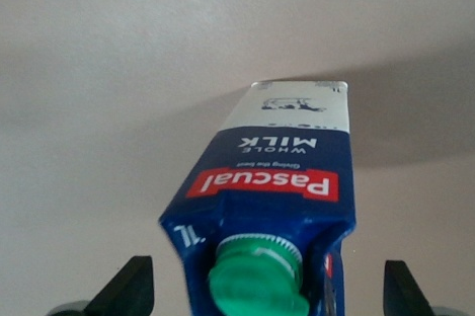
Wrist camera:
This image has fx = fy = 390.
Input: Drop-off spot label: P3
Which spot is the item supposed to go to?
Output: Spot P3
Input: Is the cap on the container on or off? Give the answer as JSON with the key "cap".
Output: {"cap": "on"}
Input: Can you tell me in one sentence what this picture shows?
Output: A blue and white carton of Pascual whole milk with a green cap is seen against a plain pale surface, with two dark gripper fingertips at the bottom edge.
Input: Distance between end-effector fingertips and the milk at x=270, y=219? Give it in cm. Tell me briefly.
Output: 5 cm.
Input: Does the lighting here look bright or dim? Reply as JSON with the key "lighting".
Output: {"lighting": "dim"}
